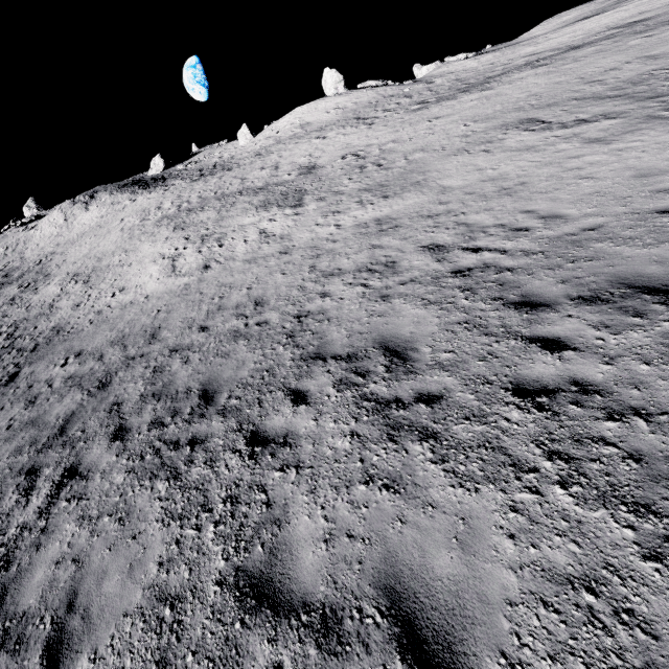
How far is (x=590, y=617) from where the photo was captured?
255cm

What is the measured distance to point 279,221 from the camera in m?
17.4

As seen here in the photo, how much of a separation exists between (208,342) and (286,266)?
14.4 ft

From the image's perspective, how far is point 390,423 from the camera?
15.7 ft

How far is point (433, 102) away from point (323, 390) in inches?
1128

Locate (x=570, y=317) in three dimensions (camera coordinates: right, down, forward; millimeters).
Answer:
(3724, -273, 5285)

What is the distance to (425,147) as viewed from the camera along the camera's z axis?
17.4 m

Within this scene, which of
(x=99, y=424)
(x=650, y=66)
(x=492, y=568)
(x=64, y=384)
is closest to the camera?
(x=492, y=568)

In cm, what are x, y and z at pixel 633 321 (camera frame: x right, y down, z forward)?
(426, -19, 476)

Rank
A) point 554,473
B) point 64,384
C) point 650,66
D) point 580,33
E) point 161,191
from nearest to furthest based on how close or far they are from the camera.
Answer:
point 554,473, point 64,384, point 650,66, point 580,33, point 161,191

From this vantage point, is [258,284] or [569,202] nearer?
[569,202]

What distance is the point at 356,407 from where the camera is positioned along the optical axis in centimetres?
530

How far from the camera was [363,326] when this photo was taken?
24.0 ft

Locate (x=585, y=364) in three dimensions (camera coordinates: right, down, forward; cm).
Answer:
(335, 40, 445)

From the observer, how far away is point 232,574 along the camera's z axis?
379cm

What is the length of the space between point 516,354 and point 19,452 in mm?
10865

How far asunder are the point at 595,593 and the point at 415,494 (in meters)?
1.64

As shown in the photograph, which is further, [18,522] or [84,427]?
[84,427]

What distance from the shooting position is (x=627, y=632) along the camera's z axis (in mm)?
2420

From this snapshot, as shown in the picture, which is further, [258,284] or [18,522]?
[258,284]

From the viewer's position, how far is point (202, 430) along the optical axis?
20.4 feet

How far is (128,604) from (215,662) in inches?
59.5

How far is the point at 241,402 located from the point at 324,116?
40.9 m
